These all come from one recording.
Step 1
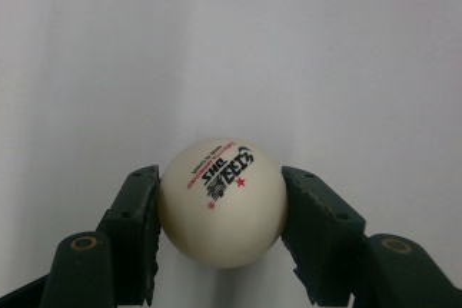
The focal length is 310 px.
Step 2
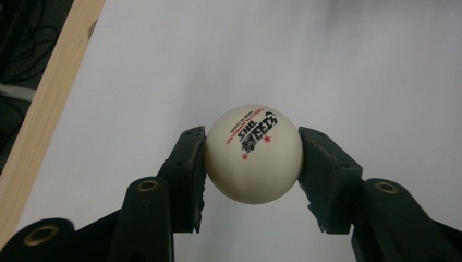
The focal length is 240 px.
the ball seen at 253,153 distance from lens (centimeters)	7.5
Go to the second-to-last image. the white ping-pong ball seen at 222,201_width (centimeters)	3.3
